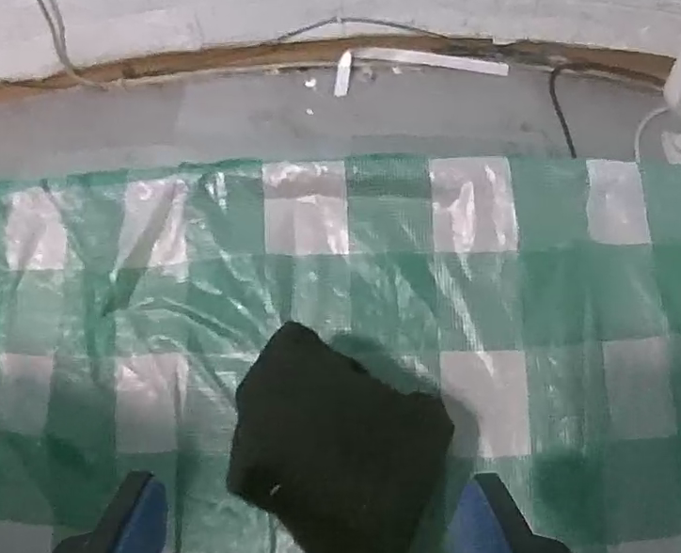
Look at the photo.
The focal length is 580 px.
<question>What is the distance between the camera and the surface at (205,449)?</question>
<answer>184 mm.</answer>
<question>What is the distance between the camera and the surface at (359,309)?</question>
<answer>198 mm.</answer>
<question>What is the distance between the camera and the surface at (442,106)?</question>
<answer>734 mm.</answer>
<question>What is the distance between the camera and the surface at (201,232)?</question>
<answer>208 mm.</answer>
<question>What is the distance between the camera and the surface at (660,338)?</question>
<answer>186 mm.</answer>
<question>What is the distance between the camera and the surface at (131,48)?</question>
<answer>783 mm.</answer>
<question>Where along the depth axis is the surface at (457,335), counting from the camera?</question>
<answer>Somewhere near 194 mm.</answer>
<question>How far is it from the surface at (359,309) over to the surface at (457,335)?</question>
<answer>They're about 34 mm apart.</answer>
